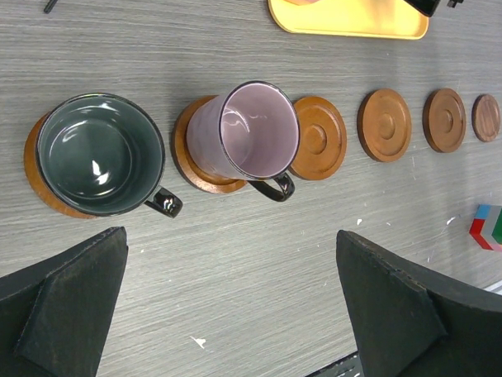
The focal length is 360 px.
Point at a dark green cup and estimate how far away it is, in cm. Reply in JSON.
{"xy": [101, 152], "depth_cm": 33.3}
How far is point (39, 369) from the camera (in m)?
0.08
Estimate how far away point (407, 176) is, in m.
0.57
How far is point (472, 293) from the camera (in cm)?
7.9
